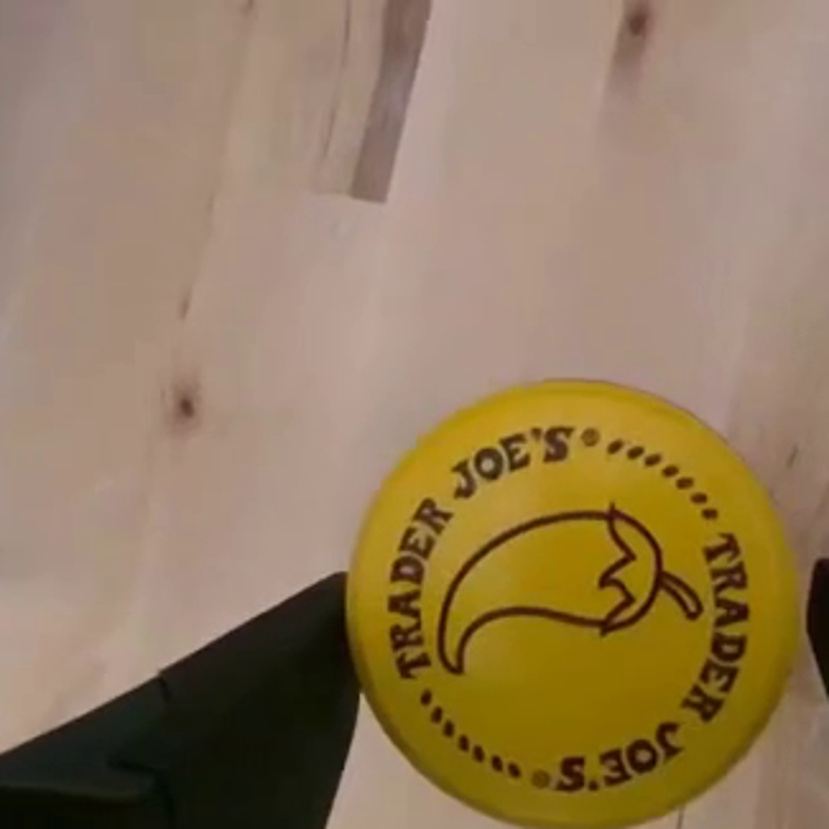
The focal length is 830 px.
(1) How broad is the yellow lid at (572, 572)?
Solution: 4.6 centimeters
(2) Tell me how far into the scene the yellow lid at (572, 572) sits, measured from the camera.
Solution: 8.2 centimeters
